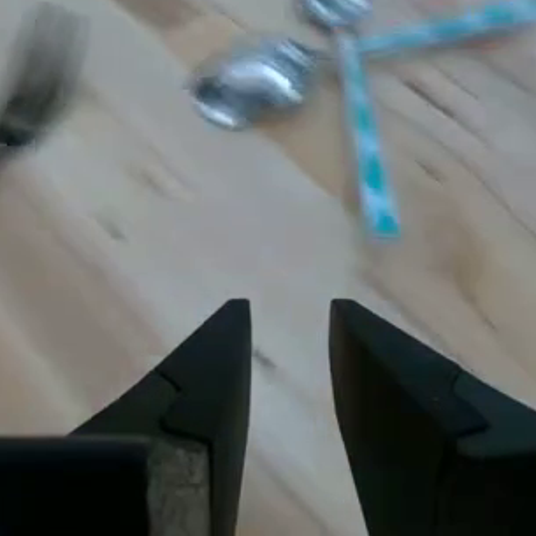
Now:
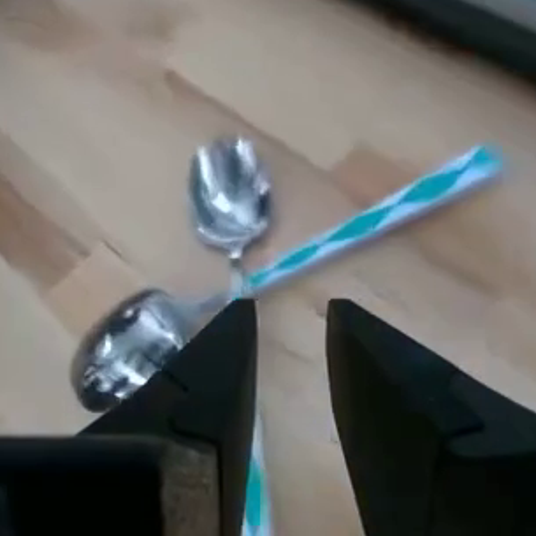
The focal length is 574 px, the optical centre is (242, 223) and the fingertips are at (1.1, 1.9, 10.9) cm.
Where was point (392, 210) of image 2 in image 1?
[468, 23]
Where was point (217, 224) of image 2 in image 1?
[327, 2]
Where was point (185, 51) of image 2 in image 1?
out of view
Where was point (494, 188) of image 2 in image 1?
out of view
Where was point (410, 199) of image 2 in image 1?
[481, 22]
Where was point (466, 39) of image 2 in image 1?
out of view
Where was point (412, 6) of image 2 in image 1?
out of view
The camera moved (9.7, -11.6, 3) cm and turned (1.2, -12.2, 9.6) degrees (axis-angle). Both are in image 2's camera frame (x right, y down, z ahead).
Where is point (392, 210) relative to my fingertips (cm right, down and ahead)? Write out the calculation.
Match in image 1: (468, 23)
Lens distortion: small
Without the rotation = (468, 23) rotated by (-1.2, 12.2, -9.6) degrees = (580, -34)
Disparity in y = -34 − 210 = -244 px
Pixels from centre = -34 − 223 = -257 px
Depth = (focal length × move down − pixels from centre × move ahead) ÷ disparity = (574 × (-11.6) − (-257) × 3) ÷ (-244) = (-6658.4 − (-771)) ÷ (-244) = -5887.4 ÷ (-244) = 24.1 cm
Right of the camera = (x − centre x) × depth ÷ focal length = (392 − 242) × 24.1 ÷ 574 = 6.3 cm
Down from the camera = (y − centre y) × depth ÷ focal length = (210 − 223) × 24.1 ÷ 574 = -0.5 cm
From the fingertips = (right, down, depth) − fingertips = (6.3, -0.5, 24.1) − (1.1, 1.9, 10.9) = (5.2, -2.4, 13.2) cm
Would the fingertips close on that exact spot? no
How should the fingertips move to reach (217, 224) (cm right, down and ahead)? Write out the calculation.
Match in image 1: (327, 2)
Lens distortion: small
Without the rotation = (327, 2) rotated by (-1.2, 12.2, -9.6) degrees = (416, -17)
Disparity in y = -17 − 224 = -241 px
Pixels from centre = -17 − 223 = -240 px
Depth = (focal length × move down − pixels from centre × move ahead) ÷ disparity = (574 × (-11.6) − (-240) × 3) ÷ (-241) = (-6658.4 − (-720)) ÷ (-241) = -5938.4 ÷ (-241) = 24.6 cm
Right of the camera = (x − centre x) × depth ÷ focal length = (217 − 242) × 24.6 ÷ 574 = -1.1 cm
Down from the camera = (y − centre y) × depth ÷ focal length = (224 − 223) × 24.6 ÷ 574 = 0.0 cm
From the fingertips = (right, down, depth) − fingertips = (-1.1, 0.0, 24.6) − (1.1, 1.9, 10.9) = (-2.2, -1.9, 13.7) cm
Would the fingertips close on that exact spot? no
